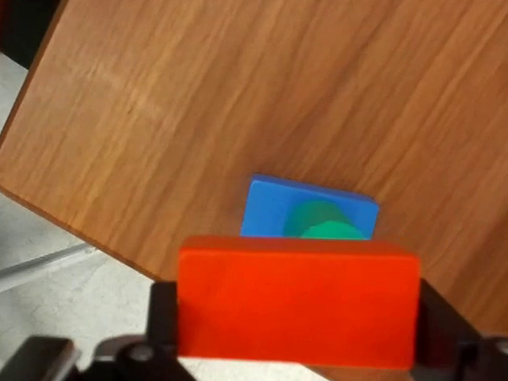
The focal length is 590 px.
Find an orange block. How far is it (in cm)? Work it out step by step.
Pixel: (288, 300)
Endpoints: (178, 295), (417, 306)
Span in pixels = √((417 − 178)² + (306 − 295)²) = 239 px
Real span ≈ 6.0 cm
Depth = focal length × real span ÷ span in pixels = 590 × 6.0 ÷ 239 = 14.8 cm
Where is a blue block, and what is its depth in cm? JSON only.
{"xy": [278, 195], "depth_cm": 26.8}
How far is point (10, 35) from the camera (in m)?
0.961
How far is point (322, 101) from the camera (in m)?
0.285
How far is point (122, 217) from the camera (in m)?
0.310
